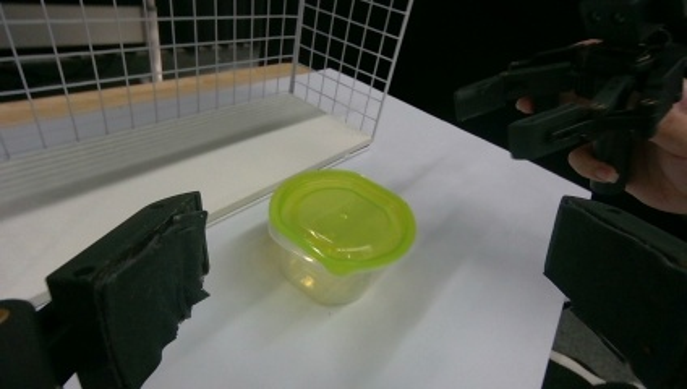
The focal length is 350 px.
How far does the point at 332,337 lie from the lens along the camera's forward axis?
24.1cm

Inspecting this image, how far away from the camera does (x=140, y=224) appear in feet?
0.233

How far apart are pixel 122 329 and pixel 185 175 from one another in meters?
0.286

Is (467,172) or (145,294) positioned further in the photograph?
(467,172)

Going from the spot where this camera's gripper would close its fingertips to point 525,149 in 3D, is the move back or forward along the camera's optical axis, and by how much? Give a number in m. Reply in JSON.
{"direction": "forward", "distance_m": 0.090}

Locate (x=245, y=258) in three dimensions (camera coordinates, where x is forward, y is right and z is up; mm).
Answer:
(280, -78, -51)

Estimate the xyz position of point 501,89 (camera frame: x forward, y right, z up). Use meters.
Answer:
(0.274, 0.123, 0.082)

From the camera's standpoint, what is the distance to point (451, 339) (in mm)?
260

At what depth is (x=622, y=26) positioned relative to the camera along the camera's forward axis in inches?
9.00

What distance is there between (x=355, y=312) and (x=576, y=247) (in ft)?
0.654

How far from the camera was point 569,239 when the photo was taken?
0.084 meters

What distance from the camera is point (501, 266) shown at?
0.337 metres

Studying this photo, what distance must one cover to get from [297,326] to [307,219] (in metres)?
0.074

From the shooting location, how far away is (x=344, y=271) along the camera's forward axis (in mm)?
210

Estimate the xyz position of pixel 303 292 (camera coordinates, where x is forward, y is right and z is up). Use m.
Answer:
(0.264, -0.030, -0.073)

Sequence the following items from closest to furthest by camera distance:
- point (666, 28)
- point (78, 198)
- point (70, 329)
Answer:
point (70, 329)
point (666, 28)
point (78, 198)

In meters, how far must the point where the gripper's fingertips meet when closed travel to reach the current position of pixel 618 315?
0.065

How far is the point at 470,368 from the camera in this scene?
0.803ft

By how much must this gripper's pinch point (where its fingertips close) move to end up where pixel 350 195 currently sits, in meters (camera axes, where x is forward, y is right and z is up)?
(0.168, -0.004, 0.007)

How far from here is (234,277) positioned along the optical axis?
0.263m

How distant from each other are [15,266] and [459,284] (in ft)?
1.050

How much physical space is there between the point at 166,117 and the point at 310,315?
31.9 cm

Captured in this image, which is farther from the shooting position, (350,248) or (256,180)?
(256,180)

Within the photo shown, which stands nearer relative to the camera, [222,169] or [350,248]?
[350,248]

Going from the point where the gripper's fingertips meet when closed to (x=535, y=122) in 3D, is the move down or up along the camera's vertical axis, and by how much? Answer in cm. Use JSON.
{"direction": "up", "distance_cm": 4.9}

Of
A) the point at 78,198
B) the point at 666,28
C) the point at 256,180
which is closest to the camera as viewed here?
the point at 666,28

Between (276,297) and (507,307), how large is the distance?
0.637ft
